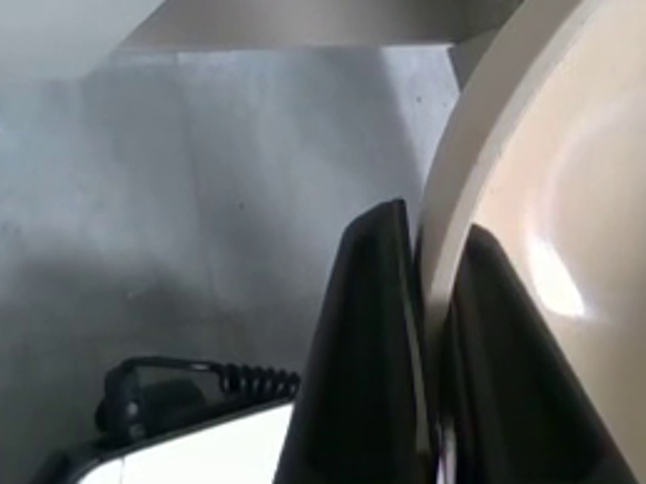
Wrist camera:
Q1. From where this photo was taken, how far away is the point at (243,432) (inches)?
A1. 21.7 in.

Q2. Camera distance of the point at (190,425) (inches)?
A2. 21.5 in.

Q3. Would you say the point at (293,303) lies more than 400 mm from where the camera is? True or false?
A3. True.

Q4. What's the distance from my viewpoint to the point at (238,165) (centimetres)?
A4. 83.3 cm.

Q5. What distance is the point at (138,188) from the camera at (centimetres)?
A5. 77.5 cm.

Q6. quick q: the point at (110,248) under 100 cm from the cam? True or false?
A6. True.

